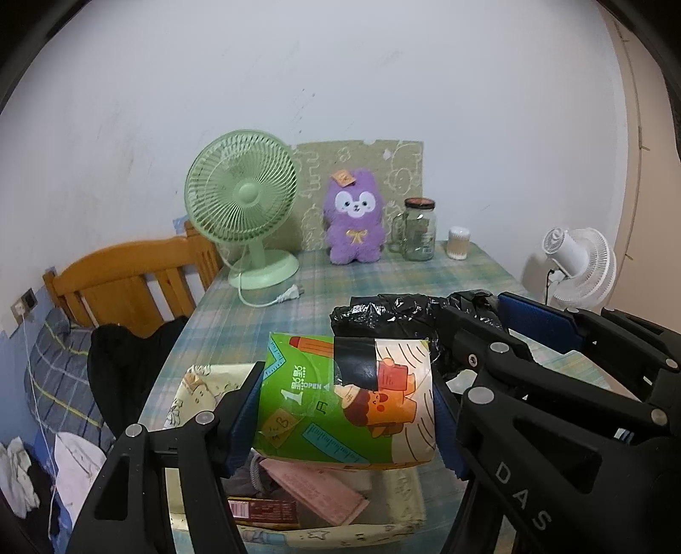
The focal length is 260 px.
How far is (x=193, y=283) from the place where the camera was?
2.267 feet

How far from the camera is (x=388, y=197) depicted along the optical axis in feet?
2.060

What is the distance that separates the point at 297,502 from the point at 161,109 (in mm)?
823

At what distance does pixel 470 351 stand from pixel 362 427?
0.162 ft

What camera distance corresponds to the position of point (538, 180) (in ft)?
1.977

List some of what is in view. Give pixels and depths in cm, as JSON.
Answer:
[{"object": "cream fabric bin", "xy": [204, 379], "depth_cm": 22.5}, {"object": "green cartoon-print tissue pack", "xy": [347, 396], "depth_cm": 9.5}]

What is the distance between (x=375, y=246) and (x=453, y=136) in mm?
371

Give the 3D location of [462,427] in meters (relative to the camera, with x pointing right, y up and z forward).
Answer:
(0.032, -0.034, 0.059)

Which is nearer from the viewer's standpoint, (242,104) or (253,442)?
(253,442)

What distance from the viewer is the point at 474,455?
5.2 centimetres

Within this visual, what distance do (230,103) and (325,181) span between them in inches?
12.69

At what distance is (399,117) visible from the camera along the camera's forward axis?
51.6cm

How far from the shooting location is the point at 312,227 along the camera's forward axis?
0.655 m

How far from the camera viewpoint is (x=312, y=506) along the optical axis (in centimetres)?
15.6

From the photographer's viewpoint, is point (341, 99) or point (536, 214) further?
point (536, 214)

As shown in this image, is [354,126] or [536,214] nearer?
[354,126]

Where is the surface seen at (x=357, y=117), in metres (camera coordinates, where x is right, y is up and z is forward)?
(0.034, 0.425, 0.513)

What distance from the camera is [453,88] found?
0.467m
